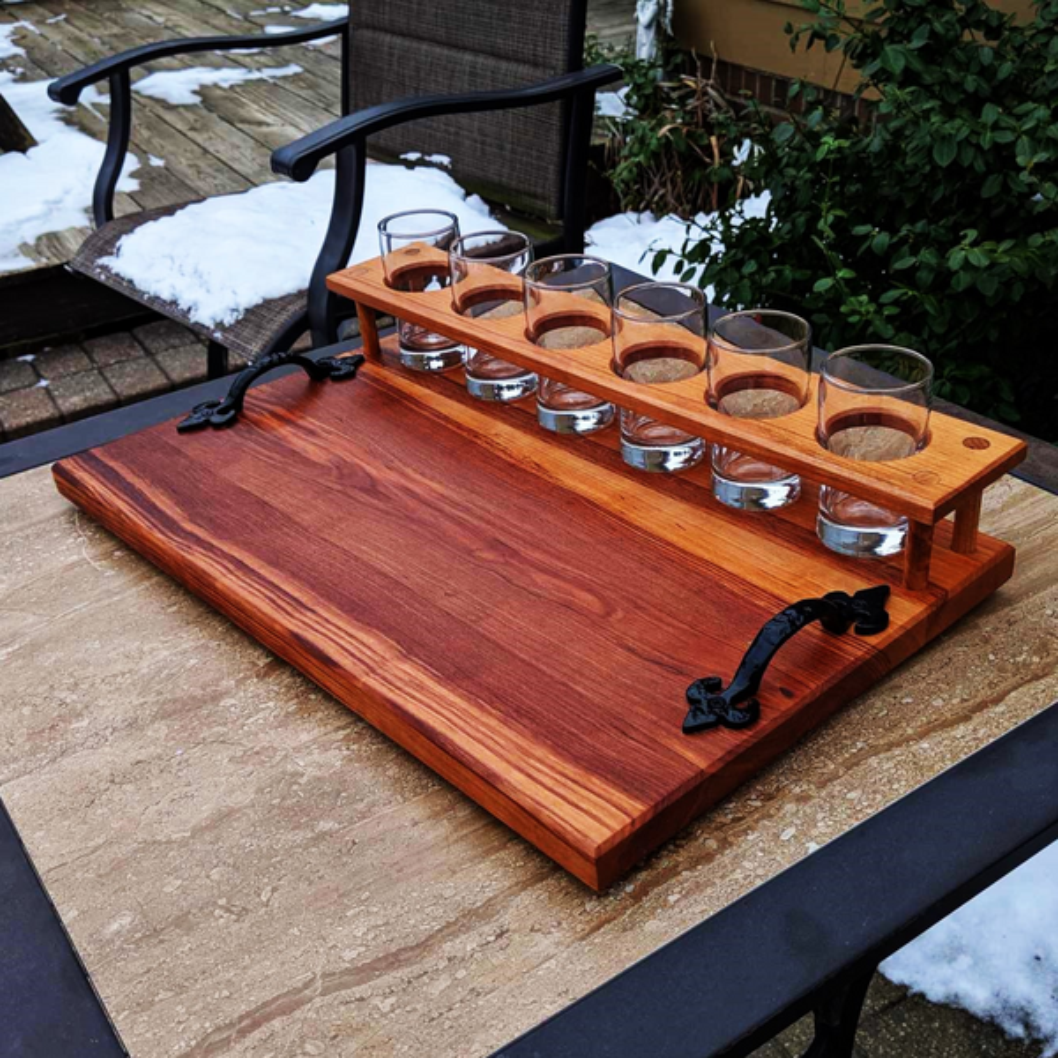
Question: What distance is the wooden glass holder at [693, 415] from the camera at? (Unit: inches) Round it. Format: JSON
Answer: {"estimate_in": 42}

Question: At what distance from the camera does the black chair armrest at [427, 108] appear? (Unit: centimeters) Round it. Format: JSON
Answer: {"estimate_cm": 177}

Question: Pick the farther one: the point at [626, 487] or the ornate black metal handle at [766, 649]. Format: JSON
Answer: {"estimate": "point at [626, 487]"}

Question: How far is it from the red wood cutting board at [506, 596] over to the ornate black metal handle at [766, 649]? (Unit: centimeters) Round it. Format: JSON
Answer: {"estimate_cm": 17}

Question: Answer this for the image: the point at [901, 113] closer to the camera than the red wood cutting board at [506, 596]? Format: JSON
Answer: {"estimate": false}

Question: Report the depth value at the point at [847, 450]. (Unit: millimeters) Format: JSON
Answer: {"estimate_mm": 1025}

